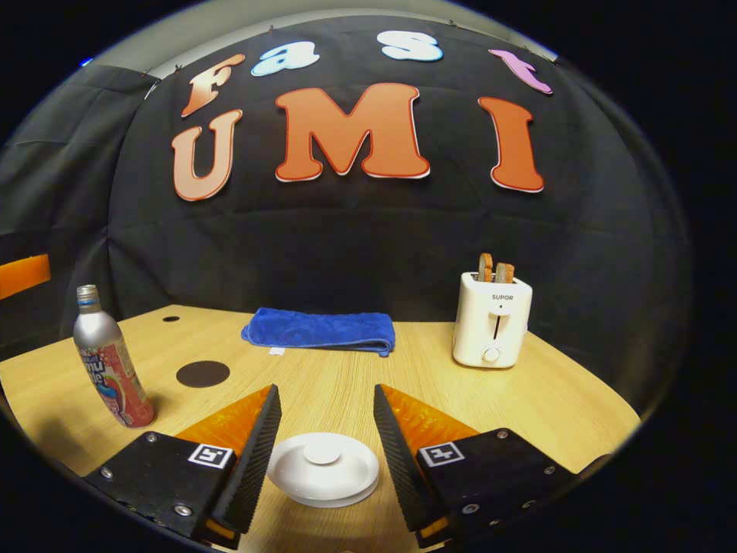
Camera distance of the spot at (433, 332)? Report lengths in millimeters. Leave out the unit.
554
If you measured straight from the spot at (433, 332) to the spot at (467, 332) with a ruler, what would you get? Report lengths in millimeters. Leave out the unit.
172
Kindly provide the distance between the spot at (129, 346) and the spot at (345, 354). Report lengths in millimeters. Leave out the unit.
499
What distance is the spot at (345, 354) from the camera at? Report lengths in millimeters. Leave out the unit.
451
Work out which of the spot at (193, 159) and the spot at (467, 332) is closer to the camera.
spot at (467, 332)
Estimate the distance between the camera and the spot at (303, 163). Report lengths in millimeters. Leave out the unit.
515
How far does the spot at (129, 346) lie from the point of view of this shot? Report lengths in millimeters. Leave out the unit.
328
Depth to the spot at (349, 266), please. Report lengths in millimeters. Leave out the unit.
581
